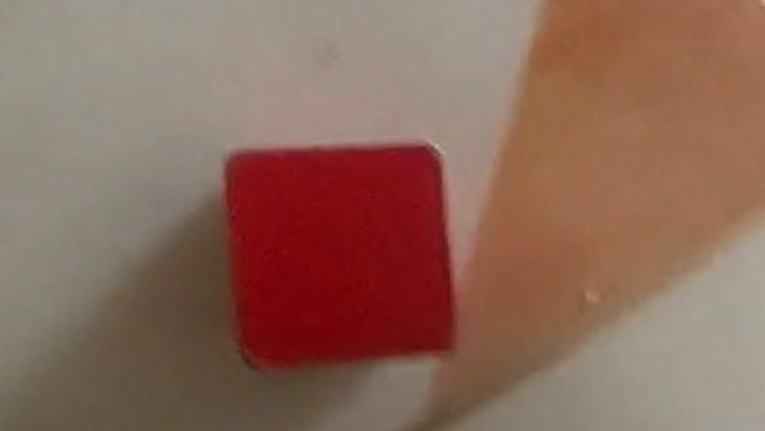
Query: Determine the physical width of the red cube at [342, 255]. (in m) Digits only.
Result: 0.029
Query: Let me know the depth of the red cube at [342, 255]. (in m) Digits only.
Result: 0.113
